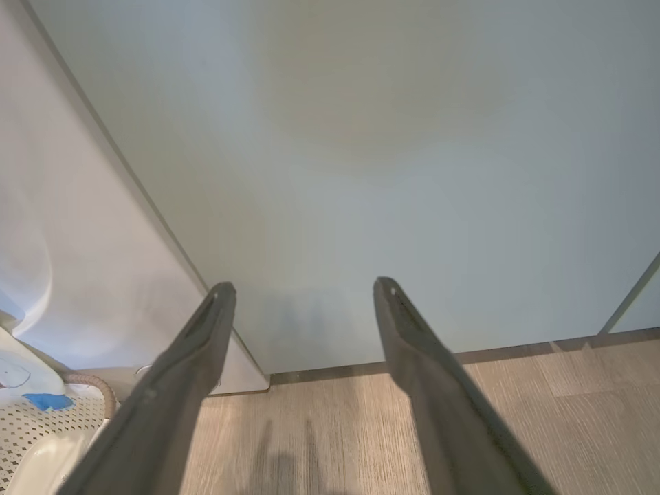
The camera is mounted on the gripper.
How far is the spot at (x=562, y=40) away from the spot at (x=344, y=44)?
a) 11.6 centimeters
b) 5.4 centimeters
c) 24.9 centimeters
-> a
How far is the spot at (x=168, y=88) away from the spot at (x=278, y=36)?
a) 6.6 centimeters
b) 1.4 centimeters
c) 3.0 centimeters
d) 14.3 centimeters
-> a
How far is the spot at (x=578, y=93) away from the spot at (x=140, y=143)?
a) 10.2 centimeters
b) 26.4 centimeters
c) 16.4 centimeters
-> b
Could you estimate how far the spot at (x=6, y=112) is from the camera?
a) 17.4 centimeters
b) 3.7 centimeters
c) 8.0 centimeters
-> a
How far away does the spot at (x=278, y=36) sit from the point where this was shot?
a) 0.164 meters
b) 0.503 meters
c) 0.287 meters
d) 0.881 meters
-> a
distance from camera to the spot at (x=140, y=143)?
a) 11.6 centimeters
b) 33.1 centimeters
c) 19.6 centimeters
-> c
